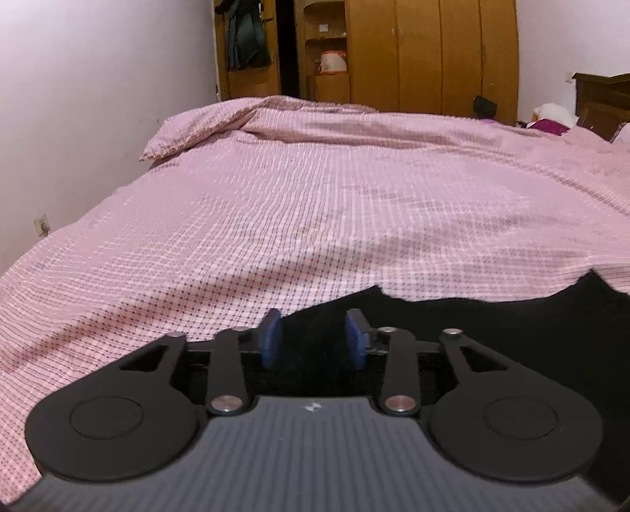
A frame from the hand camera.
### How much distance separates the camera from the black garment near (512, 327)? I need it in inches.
I'd estimate 7.9 in.

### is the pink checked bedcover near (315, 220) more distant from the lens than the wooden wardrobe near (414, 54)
No

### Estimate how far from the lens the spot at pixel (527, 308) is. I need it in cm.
The camera is 21.6 cm from the spot at pixel (527, 308).

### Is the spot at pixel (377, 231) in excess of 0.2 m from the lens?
Yes

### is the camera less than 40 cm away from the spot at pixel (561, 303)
Yes

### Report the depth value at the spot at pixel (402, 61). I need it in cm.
About 208.5 cm.

